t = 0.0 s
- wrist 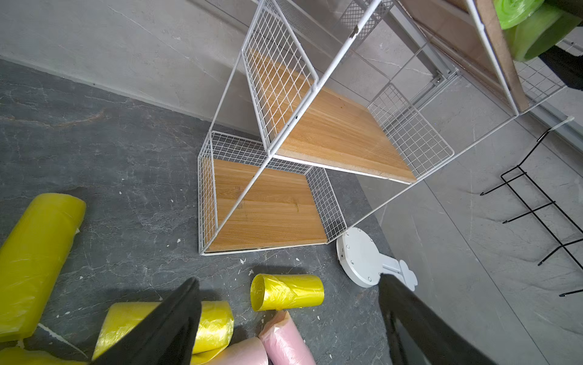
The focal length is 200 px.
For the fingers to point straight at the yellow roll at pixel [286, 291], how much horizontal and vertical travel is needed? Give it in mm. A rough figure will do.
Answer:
6 millimetres left, 219 millimetres down
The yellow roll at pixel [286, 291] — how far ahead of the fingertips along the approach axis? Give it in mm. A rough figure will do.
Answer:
152 millimetres
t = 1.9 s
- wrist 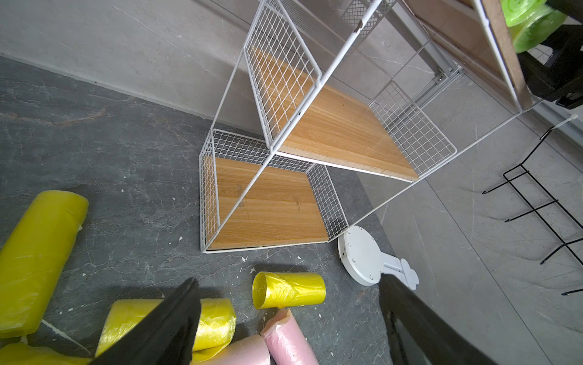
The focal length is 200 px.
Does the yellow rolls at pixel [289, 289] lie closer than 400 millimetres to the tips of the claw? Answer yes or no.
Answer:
Yes
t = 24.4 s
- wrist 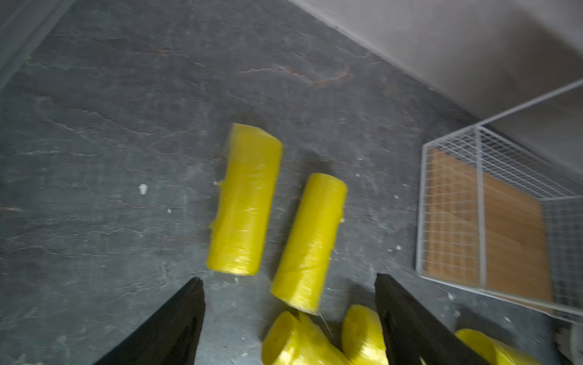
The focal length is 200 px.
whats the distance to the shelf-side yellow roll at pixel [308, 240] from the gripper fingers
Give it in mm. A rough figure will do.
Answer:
118 millimetres
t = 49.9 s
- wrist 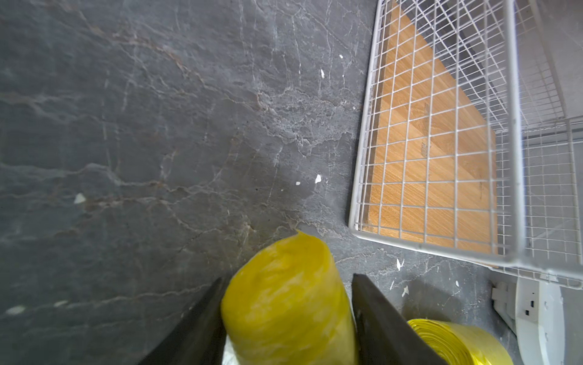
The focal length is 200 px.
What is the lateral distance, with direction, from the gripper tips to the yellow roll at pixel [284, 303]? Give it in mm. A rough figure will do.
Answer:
2 millimetres left
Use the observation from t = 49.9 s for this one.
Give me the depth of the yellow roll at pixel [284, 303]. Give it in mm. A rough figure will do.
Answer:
72 millimetres
